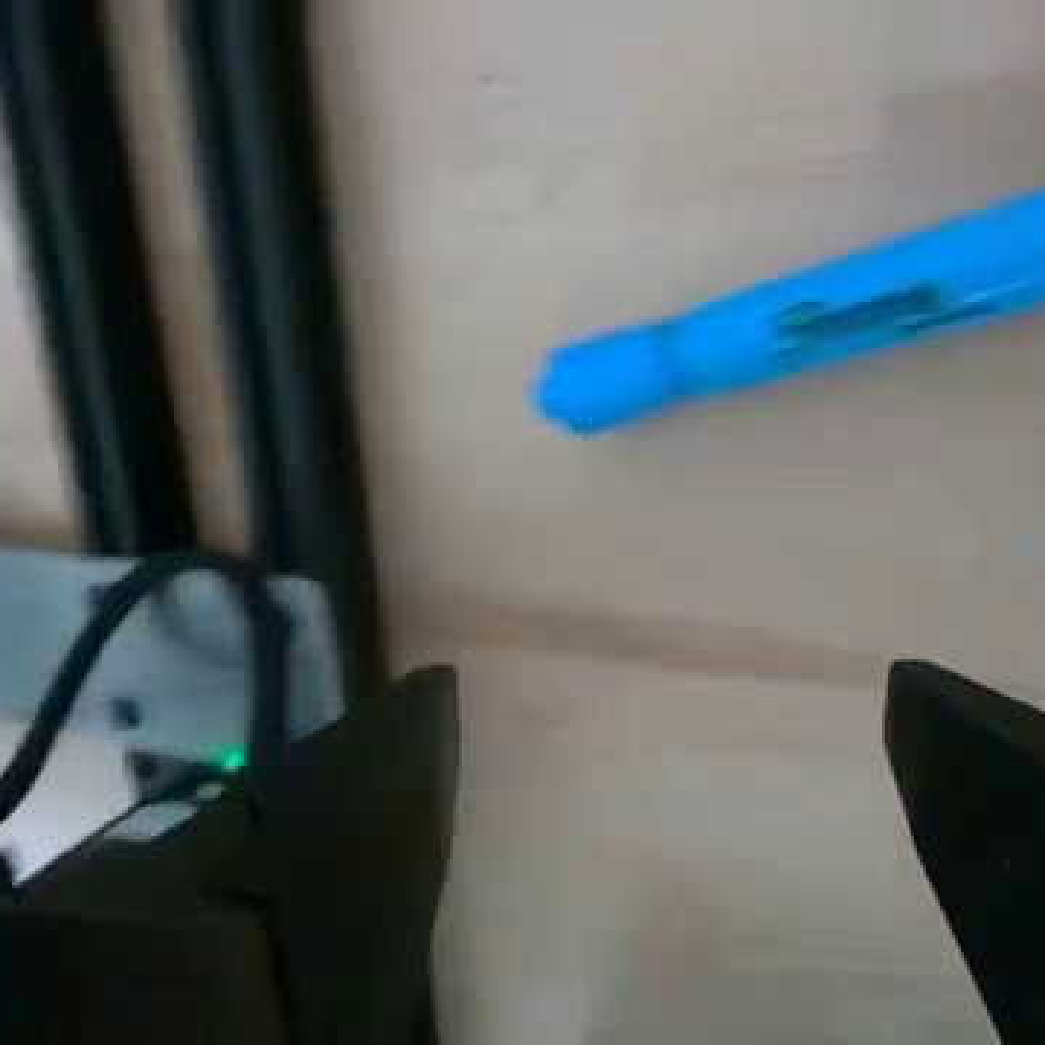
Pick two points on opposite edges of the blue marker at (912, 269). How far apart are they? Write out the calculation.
Actual size ≈ 1.6 cm
Opposite edges: (903, 235), (930, 332)
Size in pixels = √((930 − 903)² + (332 − 235)²) = 101 px
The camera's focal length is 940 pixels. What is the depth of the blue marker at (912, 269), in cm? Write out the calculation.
Distance = focal length × actual size / size in pixels = 940 × 1.6 / 101 = 14.9 cm
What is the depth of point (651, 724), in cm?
21.5
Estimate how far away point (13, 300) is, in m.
0.242
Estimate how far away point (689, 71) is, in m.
0.167
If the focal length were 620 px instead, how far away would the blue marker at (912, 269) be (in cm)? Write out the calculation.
Distance = focal length × actual size / size in pixels = 620 × 1.6 / 101 = 9.8 cm
